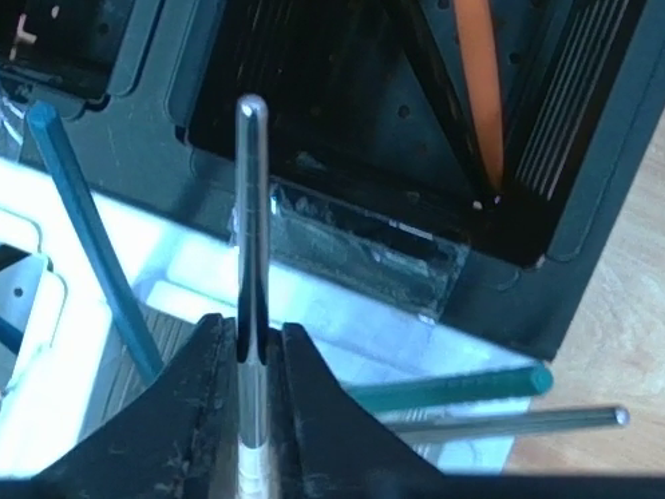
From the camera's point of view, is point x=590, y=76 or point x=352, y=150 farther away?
point x=352, y=150
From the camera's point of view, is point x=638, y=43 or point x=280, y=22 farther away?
point x=280, y=22
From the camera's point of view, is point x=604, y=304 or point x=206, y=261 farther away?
point x=604, y=304
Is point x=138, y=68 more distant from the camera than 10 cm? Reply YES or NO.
YES
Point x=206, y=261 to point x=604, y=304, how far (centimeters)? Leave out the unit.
17.1
